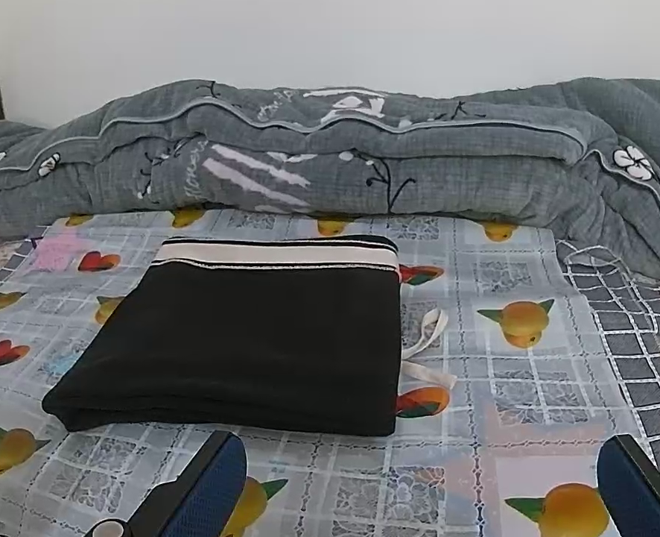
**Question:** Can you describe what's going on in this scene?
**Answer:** A folded black piece of fabric with a white stripe lies on a pale, fruit-patterned cover. Behind it, a bunched-up grey quilt with white and dark designs rests against a plain pale wall. Two dark gripper fingers reach in from the bottom of the view.

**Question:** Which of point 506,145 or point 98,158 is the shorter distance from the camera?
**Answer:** point 506,145

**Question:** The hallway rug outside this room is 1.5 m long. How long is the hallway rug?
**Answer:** 1.5 m long

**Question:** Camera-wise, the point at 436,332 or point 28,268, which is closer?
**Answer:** point at 436,332

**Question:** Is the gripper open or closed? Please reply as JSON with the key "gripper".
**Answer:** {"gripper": "open"}

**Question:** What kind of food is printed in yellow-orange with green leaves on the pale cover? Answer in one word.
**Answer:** Fruit

